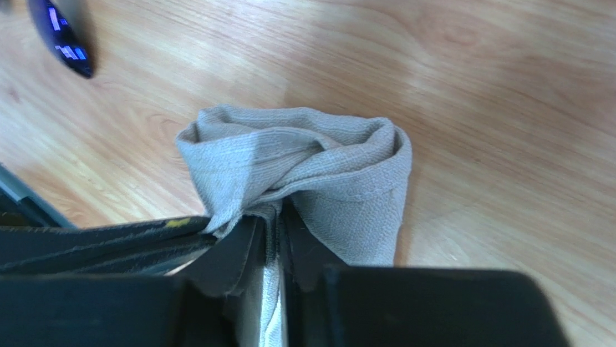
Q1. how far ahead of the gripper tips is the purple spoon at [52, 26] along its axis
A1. 0.103 metres or so.

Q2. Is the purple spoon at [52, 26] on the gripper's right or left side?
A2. Left, I think.

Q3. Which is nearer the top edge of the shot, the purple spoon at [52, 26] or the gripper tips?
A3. The purple spoon at [52, 26] is closer to the top edge than the gripper tips.

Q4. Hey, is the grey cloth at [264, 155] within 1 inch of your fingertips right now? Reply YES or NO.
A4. NO

